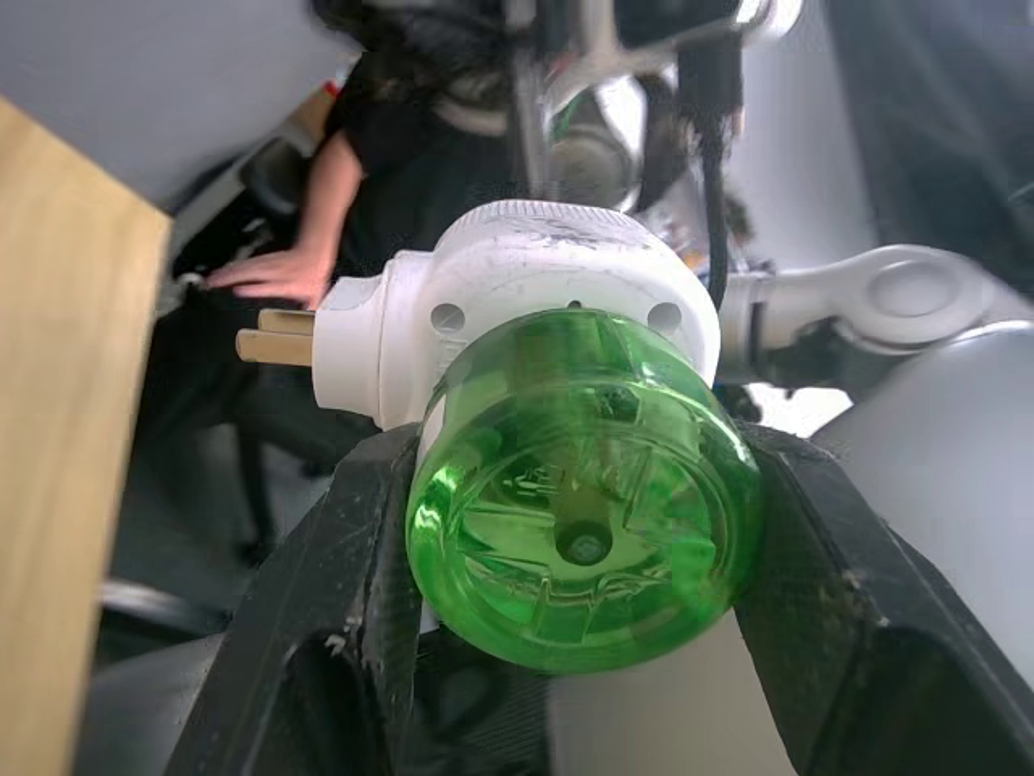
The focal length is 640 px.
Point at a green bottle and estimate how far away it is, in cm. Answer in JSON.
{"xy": [584, 516], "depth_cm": 7.5}
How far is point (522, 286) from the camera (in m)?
0.101
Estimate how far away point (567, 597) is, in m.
0.080
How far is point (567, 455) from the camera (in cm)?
7.2
